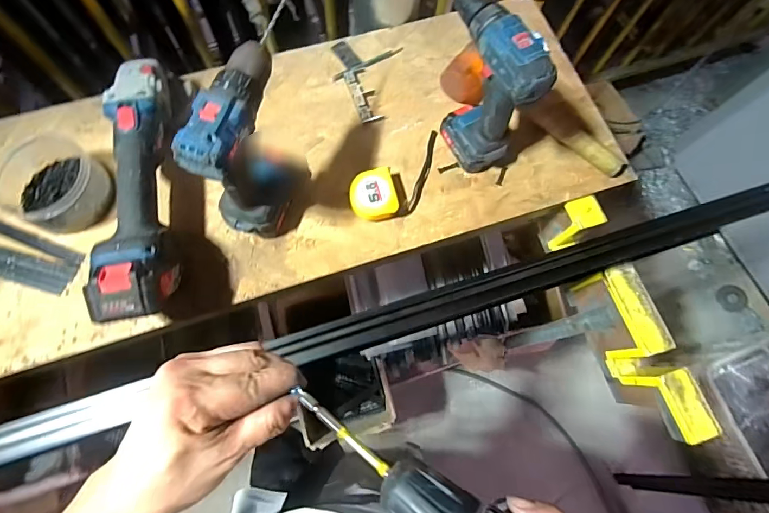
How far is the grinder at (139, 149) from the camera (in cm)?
54.9
